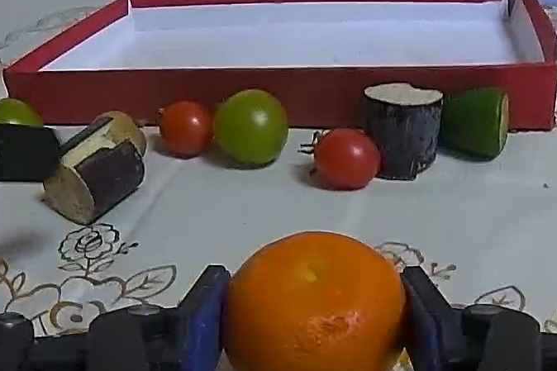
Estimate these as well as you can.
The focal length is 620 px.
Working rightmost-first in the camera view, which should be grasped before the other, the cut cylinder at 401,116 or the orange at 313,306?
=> the cut cylinder
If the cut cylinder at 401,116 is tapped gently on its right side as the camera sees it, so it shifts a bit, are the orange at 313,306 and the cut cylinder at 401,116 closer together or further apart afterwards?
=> closer together
